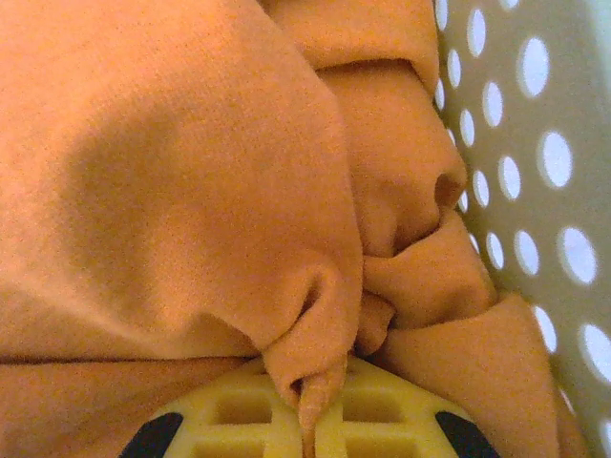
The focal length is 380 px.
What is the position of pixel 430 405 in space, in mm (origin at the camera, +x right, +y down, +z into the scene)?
(22, 30, 64)

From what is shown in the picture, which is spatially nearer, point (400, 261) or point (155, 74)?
point (155, 74)

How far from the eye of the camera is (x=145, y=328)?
66mm

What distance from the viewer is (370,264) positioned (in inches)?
3.04

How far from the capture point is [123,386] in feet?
0.24

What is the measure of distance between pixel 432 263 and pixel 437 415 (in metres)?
0.03

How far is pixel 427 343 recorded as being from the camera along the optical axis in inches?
2.94

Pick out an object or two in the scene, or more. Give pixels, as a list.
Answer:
- basket (592, 143)
- inside-out t-shirt (172, 162)

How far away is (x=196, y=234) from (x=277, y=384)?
0.03 m

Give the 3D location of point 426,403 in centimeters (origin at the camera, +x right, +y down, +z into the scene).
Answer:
(2.2, 3.0, 6.5)

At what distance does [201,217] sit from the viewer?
6.2 cm

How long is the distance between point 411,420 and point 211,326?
0.04 metres

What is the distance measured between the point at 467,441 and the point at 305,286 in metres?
0.03

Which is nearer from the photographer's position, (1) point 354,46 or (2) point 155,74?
(2) point 155,74

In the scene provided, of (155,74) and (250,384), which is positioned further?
(250,384)

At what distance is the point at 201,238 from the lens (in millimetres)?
62

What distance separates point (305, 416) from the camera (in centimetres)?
6.0

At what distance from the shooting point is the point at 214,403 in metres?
0.07
